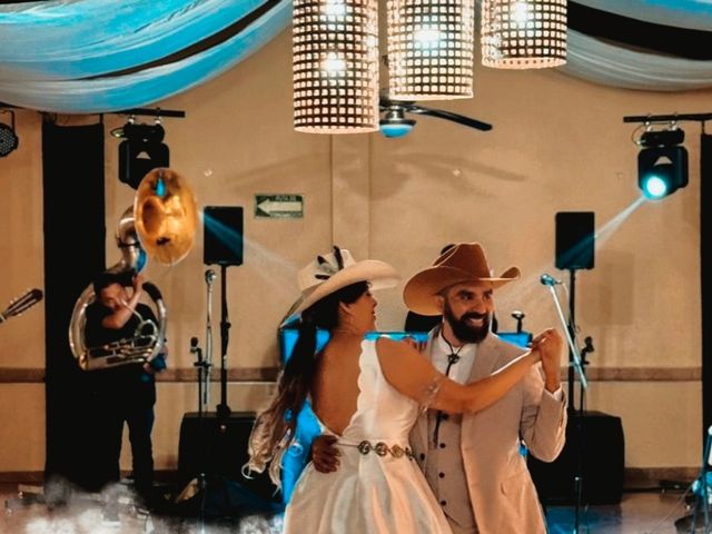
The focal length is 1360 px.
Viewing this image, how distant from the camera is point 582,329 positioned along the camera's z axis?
32.4 feet

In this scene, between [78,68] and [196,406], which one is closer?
[78,68]

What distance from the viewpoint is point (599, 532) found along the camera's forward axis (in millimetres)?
8039

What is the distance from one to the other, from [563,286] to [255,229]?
2251 millimetres

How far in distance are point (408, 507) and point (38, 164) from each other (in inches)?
253

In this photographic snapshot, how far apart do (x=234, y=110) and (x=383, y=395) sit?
20.3ft

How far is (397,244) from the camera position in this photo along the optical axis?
9.85m

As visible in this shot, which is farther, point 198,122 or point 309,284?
point 198,122

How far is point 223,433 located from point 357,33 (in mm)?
5580

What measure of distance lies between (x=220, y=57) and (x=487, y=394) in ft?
16.7

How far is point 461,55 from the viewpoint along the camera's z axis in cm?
348

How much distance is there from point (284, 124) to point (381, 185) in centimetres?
83

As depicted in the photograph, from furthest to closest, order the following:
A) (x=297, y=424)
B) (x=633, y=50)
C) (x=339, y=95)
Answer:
(x=633, y=50) > (x=297, y=424) > (x=339, y=95)

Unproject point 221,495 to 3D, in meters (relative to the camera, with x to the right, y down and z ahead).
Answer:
(-0.80, 1.36, 8.06)

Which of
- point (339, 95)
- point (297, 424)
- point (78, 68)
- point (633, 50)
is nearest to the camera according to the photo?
point (339, 95)

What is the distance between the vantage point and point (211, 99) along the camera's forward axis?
32.1 feet

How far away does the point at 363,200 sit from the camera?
32.2ft

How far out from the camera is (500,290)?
9852 mm

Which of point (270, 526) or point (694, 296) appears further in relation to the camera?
point (694, 296)

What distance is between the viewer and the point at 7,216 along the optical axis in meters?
9.70

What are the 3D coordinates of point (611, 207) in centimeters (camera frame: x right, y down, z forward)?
(186, -43, 990)

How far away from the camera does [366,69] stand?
3.44 m

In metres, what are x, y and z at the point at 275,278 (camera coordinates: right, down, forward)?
(-0.59, 0.08, 9.84)
